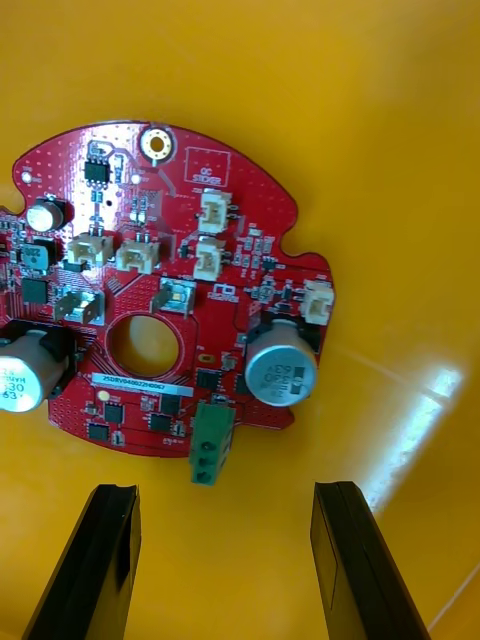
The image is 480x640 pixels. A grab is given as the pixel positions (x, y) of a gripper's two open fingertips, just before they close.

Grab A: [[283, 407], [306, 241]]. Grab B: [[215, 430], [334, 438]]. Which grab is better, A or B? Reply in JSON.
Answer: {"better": "A", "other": "misses"}

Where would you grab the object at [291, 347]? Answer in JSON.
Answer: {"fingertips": [[218, 339], [350, 346]]}

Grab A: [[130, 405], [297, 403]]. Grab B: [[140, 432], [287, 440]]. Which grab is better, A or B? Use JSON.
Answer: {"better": "B", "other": "blocked"}

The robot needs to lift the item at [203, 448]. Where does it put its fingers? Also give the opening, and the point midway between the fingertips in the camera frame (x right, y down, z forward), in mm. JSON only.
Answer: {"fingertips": [[154, 427], [270, 438]], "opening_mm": 32, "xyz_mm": [-5, 34, 108]}

